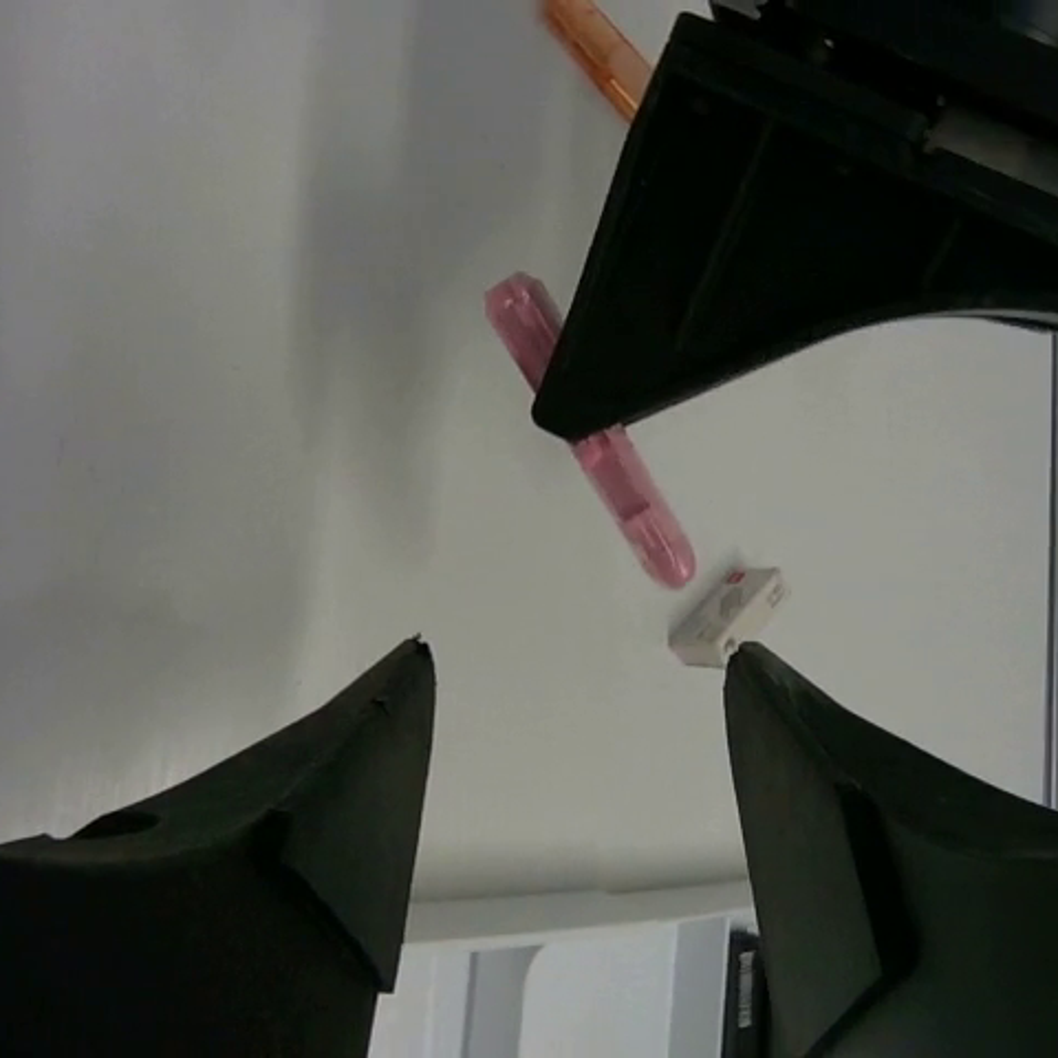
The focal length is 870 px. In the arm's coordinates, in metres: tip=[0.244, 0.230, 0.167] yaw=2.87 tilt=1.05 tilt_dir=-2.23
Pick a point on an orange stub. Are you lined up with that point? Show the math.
Orange stub: pixel (589, 42)
Spot straight below the gripper: (285, 635)
Error right in the image ≈ 0.120 m
Error up in the image ≈ 0.256 m
Image right, in the arm's axes = (cos(yaw), sin(yaw)) = (cos(2.87), sin(2.87)) = (-0.963, 0.268)
Image up, in the arm's axes = (-sin(yaw), cos(yaw)) = (-0.268, -0.963)
Move = error right × image right + error up × image up = 0.120 × (-0.963, 0.268) + 0.256 × (-0.268, -0.963) = (-0.184, -0.214) m
Goal = tip + move = (0.244, 0.230) + (-0.184, -0.214) = (0.060, 0.016) m
Distance to move = √((-0.184)² + (-0.214)²) = 0.282 m
Lined up (within 0.02 m)? 0.282 ≥ 0.02, so no
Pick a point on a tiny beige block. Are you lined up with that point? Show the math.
Tiny beige block: pixel (726, 616)
Spot straight below the gripper: (285, 635)
Error right in the image ≈ 0.187 m
Error up in the image ≈ 0.005 m
Image right, in the arm's axes = (cos(yaw), sin(yaw)) = (cos(2.87), sin(2.87)) = (-0.963, 0.268)
Image up, in the arm's axes = (-sin(yaw), cos(yaw)) = (-0.268, -0.963)
Move = error right × image right + error up × image up = 0.187 × (-0.963, 0.268) + 0.005 × (-0.268, -0.963) = (-0.181, 0.045) m
Goal = tip + move = (0.244, 0.230) + (-0.181, 0.045) = (0.063, 0.275) m
Distance to move = √((-0.181)² + 0.045²) = 0.187 m
Lined up (within 0.02 m)? 0.187 ≥ 0.02, so no
